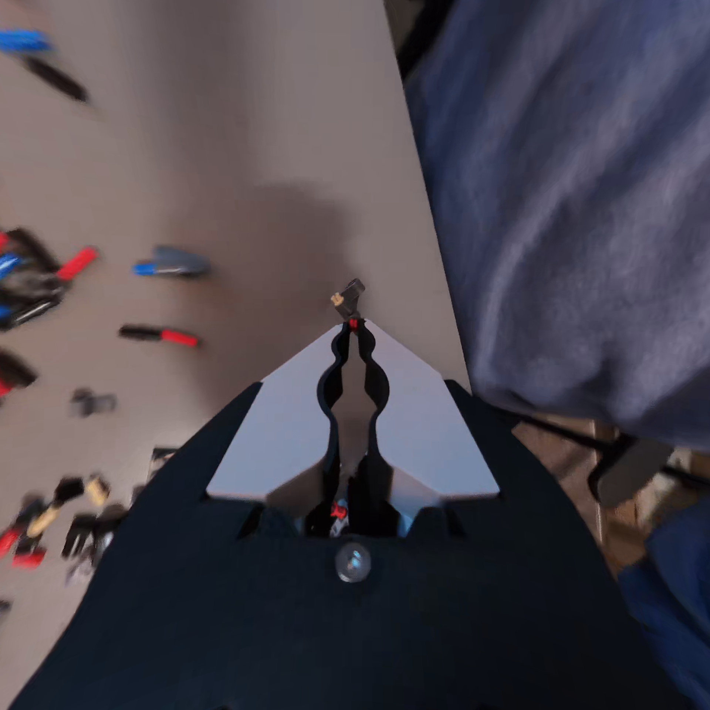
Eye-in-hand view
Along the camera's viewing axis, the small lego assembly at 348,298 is 16 cm out.
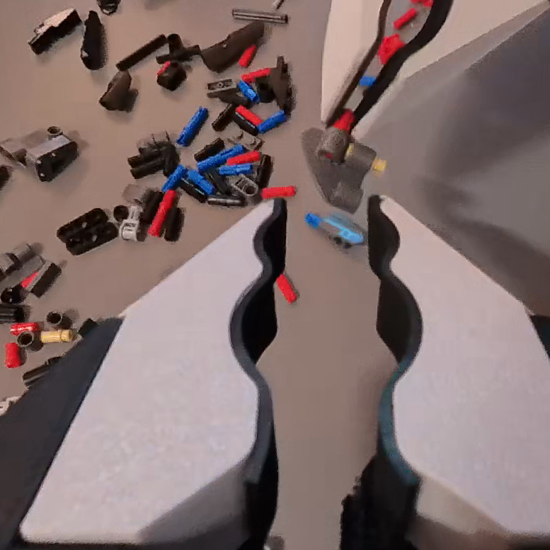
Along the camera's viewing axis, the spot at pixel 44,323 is 26 cm out.
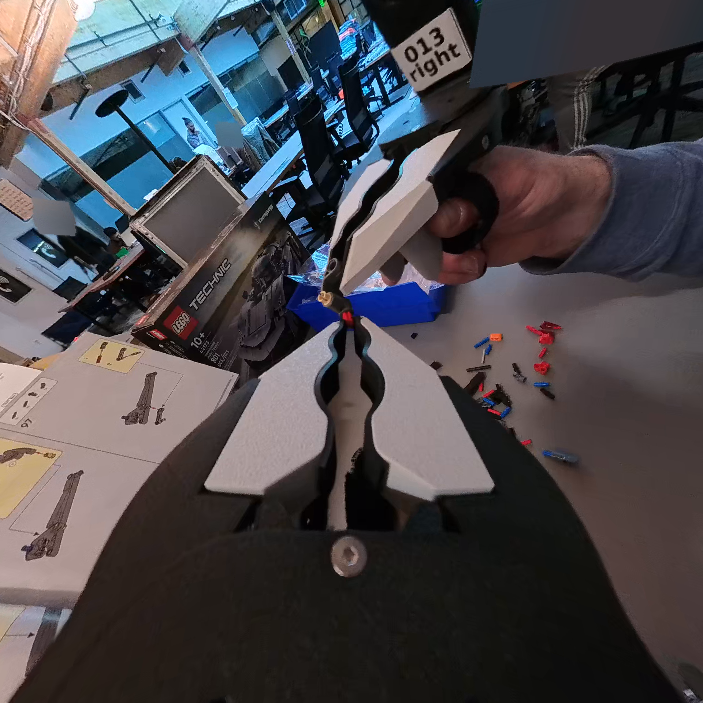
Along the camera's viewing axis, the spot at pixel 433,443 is 7 cm out.
